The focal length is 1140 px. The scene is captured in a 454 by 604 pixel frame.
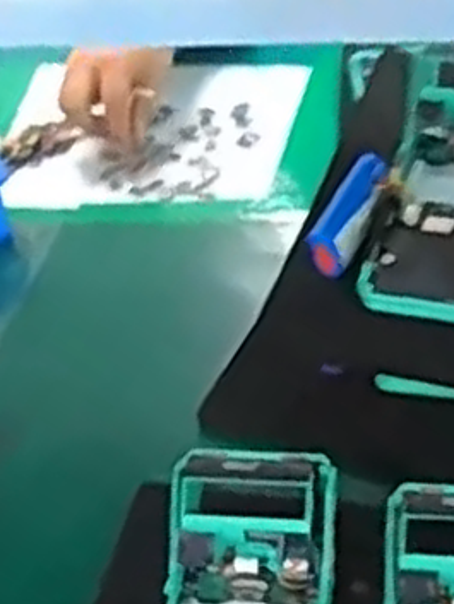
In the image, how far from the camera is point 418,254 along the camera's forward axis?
63.7cm

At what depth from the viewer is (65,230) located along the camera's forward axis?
33.17 inches

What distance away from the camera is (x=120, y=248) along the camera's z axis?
0.820 m

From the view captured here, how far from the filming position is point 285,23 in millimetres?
273

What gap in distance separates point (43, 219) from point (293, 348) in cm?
27.3

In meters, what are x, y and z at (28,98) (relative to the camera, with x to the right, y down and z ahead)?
(-0.176, -0.179, 1.044)

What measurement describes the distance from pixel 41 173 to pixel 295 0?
67.8cm

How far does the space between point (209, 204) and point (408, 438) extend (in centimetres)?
30.3

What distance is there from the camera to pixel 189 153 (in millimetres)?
935

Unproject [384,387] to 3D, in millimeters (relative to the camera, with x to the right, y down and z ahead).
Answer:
(90, 49, 647)

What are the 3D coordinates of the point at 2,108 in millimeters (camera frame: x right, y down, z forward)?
(-200, -171, 1052)

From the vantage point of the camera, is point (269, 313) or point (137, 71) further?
point (137, 71)

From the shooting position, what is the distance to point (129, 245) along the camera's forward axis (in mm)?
825

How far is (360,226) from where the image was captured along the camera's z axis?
0.650m

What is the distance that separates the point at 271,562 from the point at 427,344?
178mm

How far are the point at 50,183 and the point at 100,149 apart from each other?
0.195 ft

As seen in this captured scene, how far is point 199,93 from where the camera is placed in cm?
100.0

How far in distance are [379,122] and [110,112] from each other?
26.0 cm

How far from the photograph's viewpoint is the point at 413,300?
2.042ft
